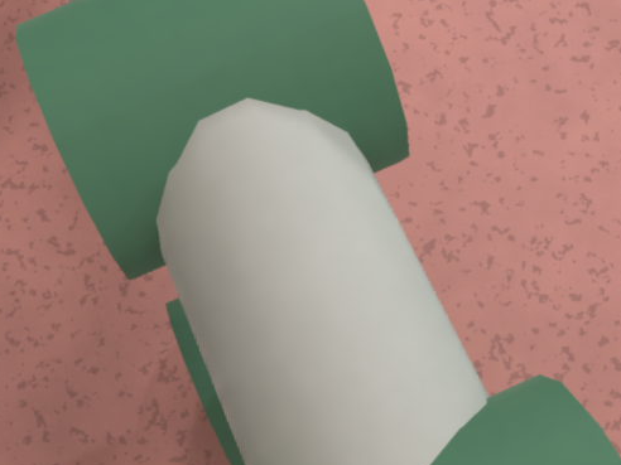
Input: Tell me the distance from the camera to the spot at pixel x=361, y=318. Give it in centimeters. Digits only.
Output: 30
Input: Compute the norm of the vector from the spot at pixel x=326, y=159 to the spot at pixel x=434, y=95. Give it in centimeters. Digits only.
Output: 33
Input: Distance from camera to the spot at pixel x=326, y=159: does it exceed 20 cm? Reply YES or NO.
Output: YES.
Input: How far away from the viewer does the spot at pixel x=434, y=95 sit? Give it in centimeters. Digits only.
Output: 64
Input: how far away is the spot at pixel x=51, y=5 from the camera in this shot
Give it in centimeters. Digits only.
Output: 67
Input: If you measured straight from the spot at pixel x=287, y=390 to the spot at pixel x=415, y=413 with a ruler, what would you get? Give it in centimeters. Digits only.
Output: 4
Input: Does the spot at pixel x=415, y=413 sit beyond the 12 cm mark from the camera? Reply YES or NO.
Output: YES.
